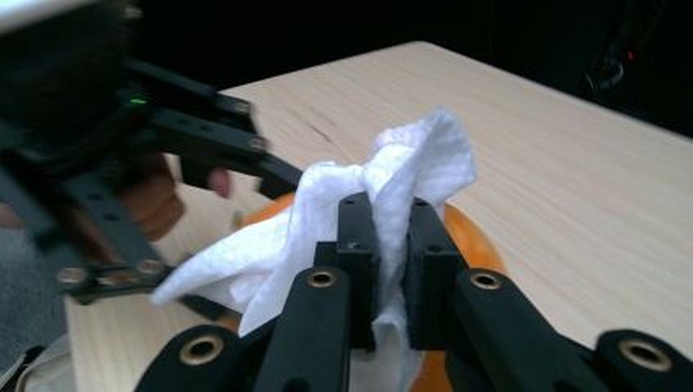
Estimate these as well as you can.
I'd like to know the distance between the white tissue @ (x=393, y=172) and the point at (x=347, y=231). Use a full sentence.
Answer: Measured point to point, the white tissue @ (x=393, y=172) and the point at (x=347, y=231) are 2.4 cm apart.
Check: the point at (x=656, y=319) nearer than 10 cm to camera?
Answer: No
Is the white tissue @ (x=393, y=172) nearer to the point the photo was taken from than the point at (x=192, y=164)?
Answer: Yes
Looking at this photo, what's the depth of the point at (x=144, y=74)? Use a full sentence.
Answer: From the viewpoint of this photo, the point at (x=144, y=74) is 16.2 cm away.
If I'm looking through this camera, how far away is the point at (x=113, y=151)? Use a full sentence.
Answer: The camera is separated from the point at (x=113, y=151) by 14.9 cm.
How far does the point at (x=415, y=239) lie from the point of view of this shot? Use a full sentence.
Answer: Looking through the camera, the point at (x=415, y=239) is about 7.9 cm away.
